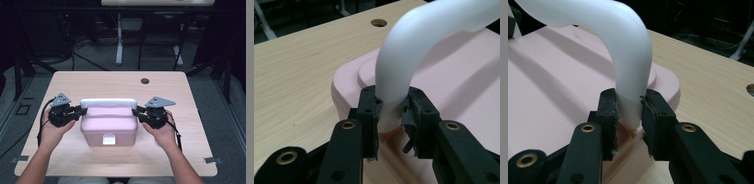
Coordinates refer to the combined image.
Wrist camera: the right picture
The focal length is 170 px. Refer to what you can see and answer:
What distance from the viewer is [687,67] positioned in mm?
422

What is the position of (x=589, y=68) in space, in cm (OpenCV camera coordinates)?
(-4.2, -2.4, 16.3)

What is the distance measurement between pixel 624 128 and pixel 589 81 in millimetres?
61

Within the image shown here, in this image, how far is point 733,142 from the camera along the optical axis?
0.924 ft

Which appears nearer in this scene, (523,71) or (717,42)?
(523,71)

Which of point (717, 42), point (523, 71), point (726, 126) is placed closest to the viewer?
point (523, 71)

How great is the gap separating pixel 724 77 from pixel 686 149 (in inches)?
15.40

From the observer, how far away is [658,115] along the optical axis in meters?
0.074

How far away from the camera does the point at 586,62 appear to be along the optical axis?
0.169 m

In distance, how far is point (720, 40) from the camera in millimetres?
1831

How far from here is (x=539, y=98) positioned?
0.122 metres

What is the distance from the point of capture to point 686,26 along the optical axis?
199.0cm

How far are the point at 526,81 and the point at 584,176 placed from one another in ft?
0.437

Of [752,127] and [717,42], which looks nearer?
[752,127]

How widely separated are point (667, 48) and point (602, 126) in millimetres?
449

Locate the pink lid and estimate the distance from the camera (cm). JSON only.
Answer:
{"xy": [529, 76], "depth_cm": 15.1}

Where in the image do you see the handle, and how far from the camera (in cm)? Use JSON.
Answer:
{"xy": [625, 46], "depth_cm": 7.7}

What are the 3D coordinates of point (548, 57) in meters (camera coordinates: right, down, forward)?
(-0.091, -0.038, 0.175)

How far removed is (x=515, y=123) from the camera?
0.096 meters
